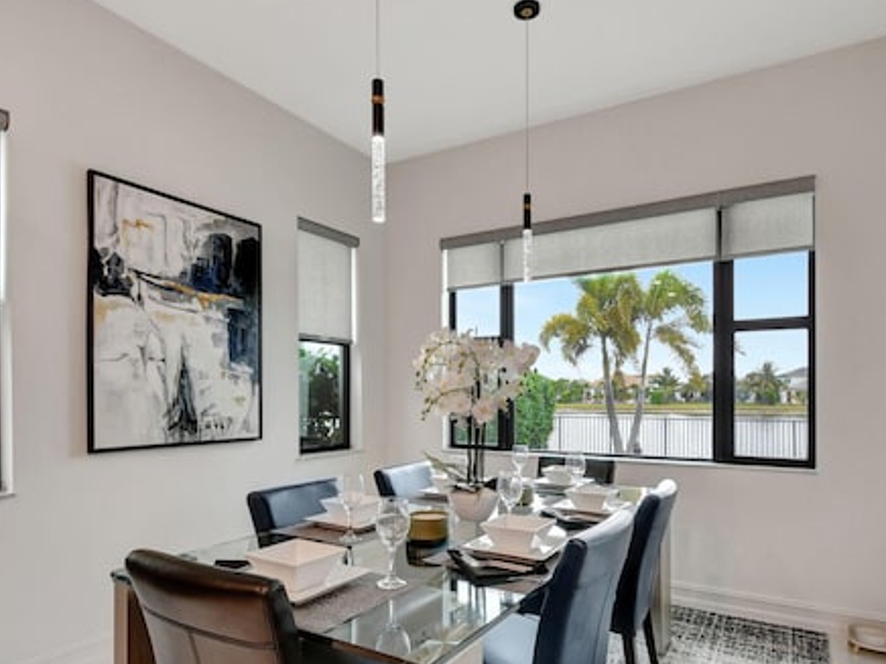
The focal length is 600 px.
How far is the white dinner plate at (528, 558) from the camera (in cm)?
186.3
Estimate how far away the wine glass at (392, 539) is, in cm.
163.5
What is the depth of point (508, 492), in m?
2.264
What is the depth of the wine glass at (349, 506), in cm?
215.0
